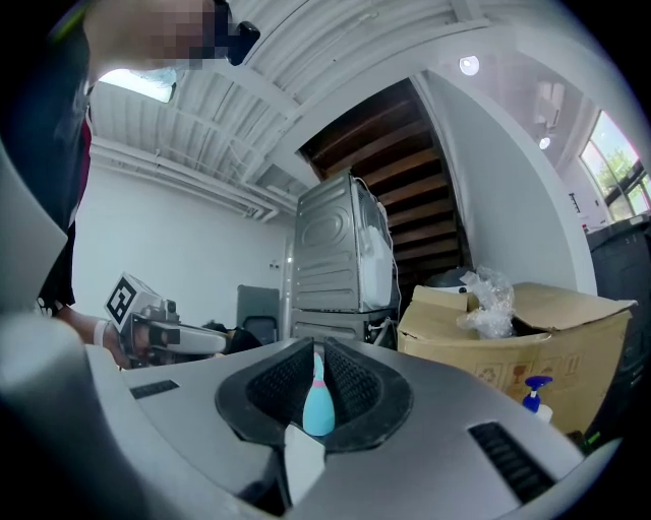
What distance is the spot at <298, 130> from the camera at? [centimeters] 113.4
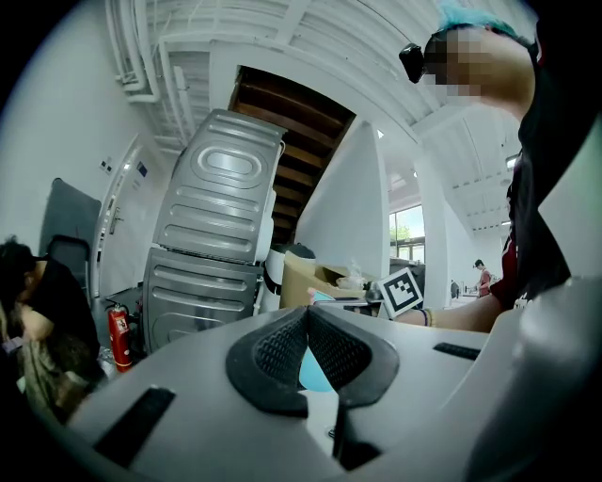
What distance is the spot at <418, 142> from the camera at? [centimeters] 116.7
